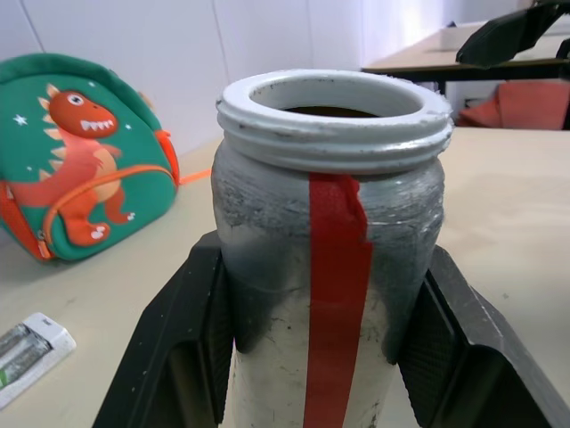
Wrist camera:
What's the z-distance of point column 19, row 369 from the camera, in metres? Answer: 0.297 metres
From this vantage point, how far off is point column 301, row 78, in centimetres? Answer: 7.1 centimetres
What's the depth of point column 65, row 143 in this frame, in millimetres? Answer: 454 millimetres
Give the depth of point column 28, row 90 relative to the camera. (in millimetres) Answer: 447 millimetres
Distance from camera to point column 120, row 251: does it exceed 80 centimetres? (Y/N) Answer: N
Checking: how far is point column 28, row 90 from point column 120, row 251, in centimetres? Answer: 23.8 centimetres
